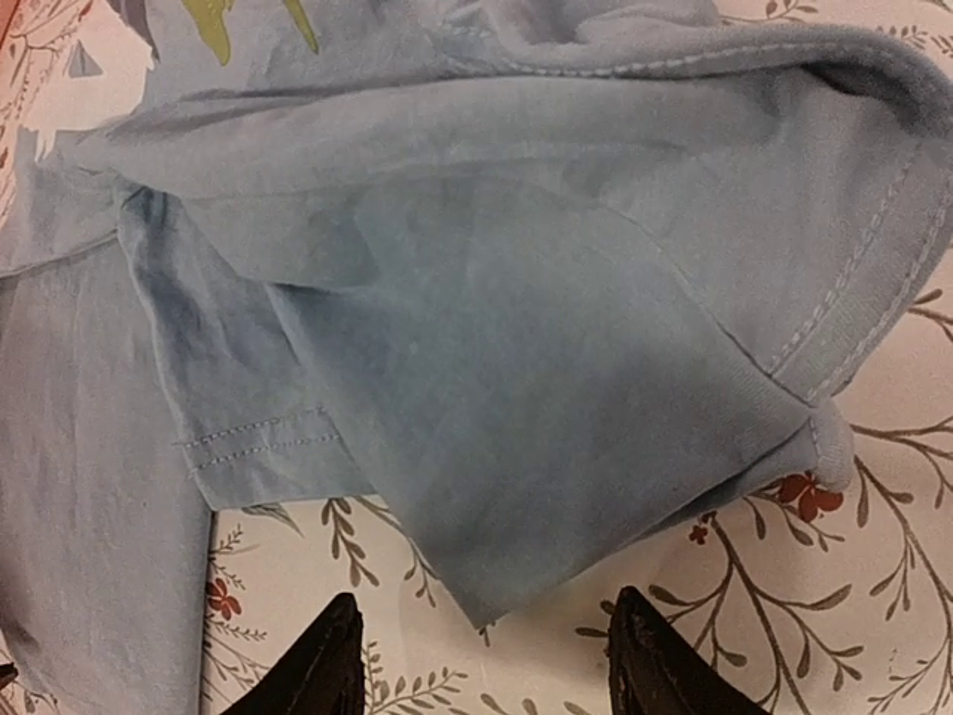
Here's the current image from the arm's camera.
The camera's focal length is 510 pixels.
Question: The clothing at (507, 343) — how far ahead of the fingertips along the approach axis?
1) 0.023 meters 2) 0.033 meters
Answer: 2

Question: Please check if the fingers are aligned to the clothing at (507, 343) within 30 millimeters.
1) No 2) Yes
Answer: 1

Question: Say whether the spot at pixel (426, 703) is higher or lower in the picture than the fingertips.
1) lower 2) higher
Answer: 1

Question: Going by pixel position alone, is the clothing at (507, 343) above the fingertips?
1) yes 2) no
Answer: 1

